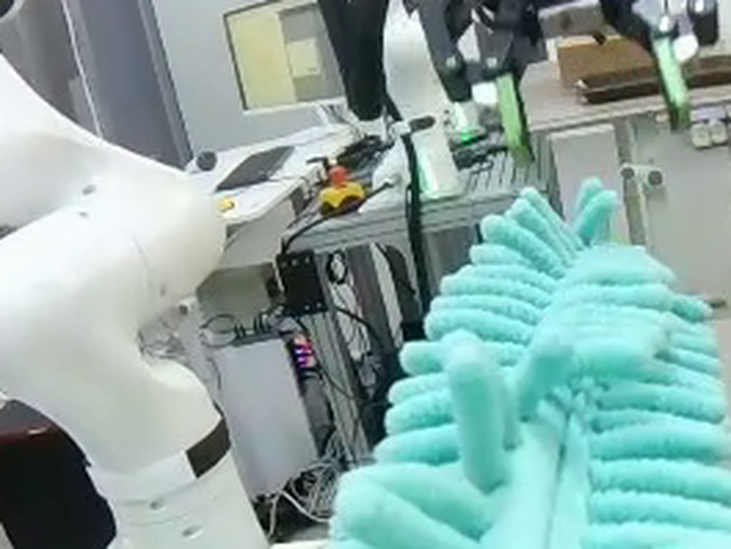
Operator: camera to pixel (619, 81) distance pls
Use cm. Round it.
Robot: Pixel (619, 81) appears at a camera distance of 213 cm.
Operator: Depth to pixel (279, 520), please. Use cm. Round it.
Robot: Along the camera's viewing axis, pixel (279, 520) is 246 cm out.
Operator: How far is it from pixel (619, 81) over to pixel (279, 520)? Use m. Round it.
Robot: Measured in 3D, the distance from pixel (619, 81) to pixel (279, 520) is 1.34 m.
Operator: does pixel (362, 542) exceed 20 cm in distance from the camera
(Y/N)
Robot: N
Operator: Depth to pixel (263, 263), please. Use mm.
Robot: The z-distance from the camera to pixel (263, 263) is 2335 mm.
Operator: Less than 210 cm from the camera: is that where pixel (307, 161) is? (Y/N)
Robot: N
